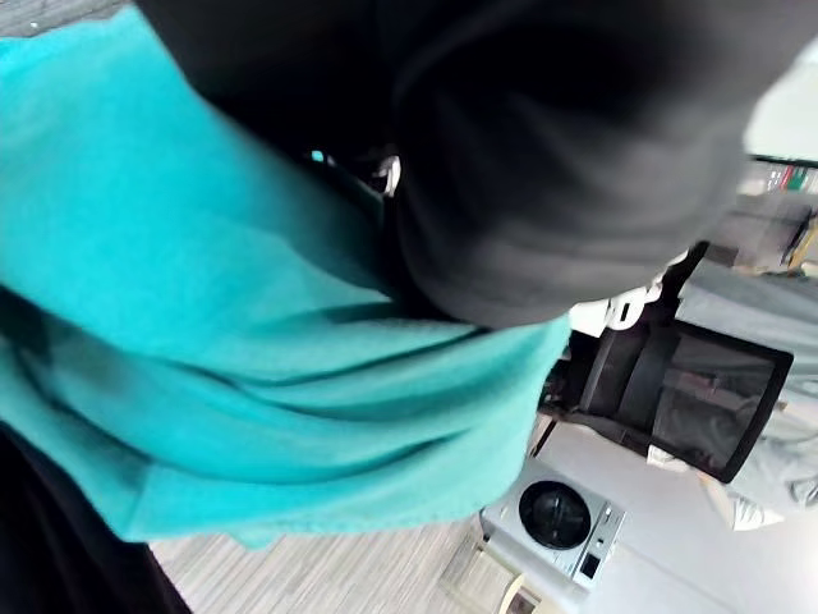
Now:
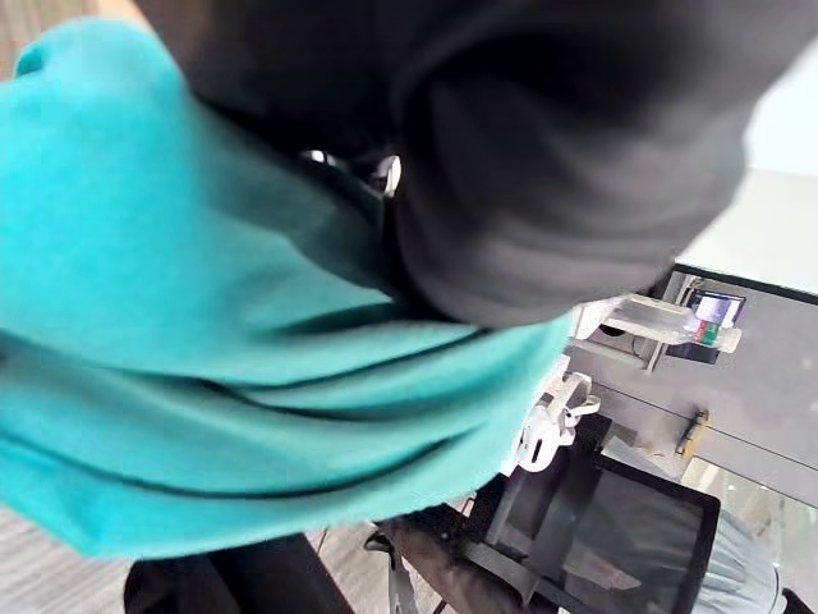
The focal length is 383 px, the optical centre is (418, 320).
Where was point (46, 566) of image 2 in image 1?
hidden
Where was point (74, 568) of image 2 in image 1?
hidden
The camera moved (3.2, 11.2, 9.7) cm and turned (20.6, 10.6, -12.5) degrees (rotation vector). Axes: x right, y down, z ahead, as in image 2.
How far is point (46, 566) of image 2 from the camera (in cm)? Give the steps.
Same point in image 1: hidden, so can't triangulate
Depth ≈ 65.6 cm
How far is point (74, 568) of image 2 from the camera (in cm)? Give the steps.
Same point in image 1: hidden, so can't triangulate
Depth ≈ 69.8 cm
